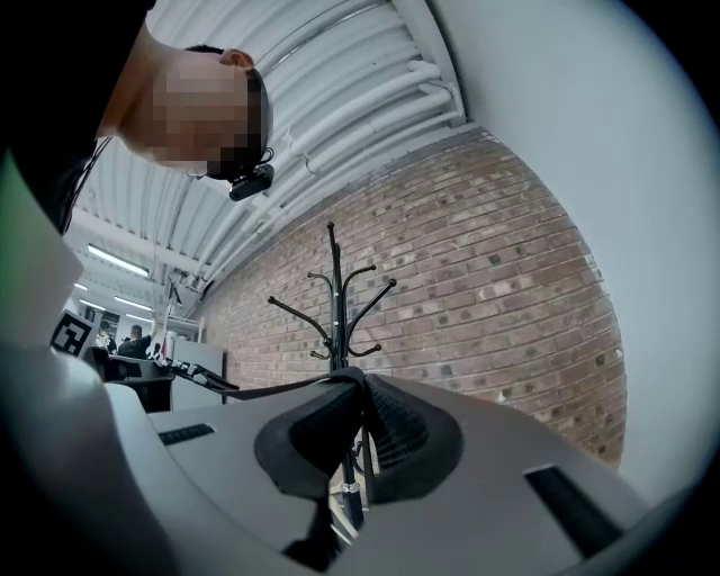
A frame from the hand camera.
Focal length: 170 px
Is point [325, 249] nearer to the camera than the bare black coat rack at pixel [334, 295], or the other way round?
bare black coat rack at pixel [334, 295]
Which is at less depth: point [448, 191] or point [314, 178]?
point [448, 191]
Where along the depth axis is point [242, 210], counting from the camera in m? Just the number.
1.197
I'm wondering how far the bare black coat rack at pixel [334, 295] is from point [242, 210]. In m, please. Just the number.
1.340
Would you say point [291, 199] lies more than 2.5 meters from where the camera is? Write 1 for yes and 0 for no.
0
